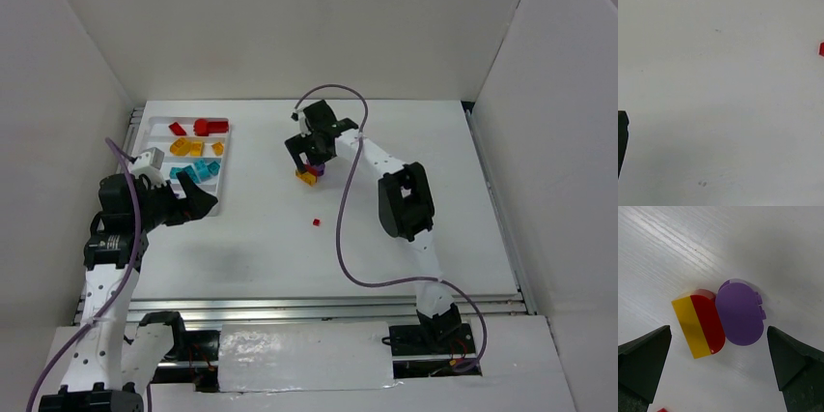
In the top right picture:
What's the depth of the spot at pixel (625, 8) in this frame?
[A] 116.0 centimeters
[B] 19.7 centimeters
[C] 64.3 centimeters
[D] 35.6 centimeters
D
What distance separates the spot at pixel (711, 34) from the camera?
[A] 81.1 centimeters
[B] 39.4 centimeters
B
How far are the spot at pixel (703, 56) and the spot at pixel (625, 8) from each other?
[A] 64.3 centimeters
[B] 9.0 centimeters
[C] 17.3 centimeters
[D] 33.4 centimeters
B
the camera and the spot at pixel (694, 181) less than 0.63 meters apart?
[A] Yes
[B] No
A
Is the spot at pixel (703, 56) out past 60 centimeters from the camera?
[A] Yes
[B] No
B
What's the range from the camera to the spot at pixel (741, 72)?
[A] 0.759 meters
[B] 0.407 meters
B
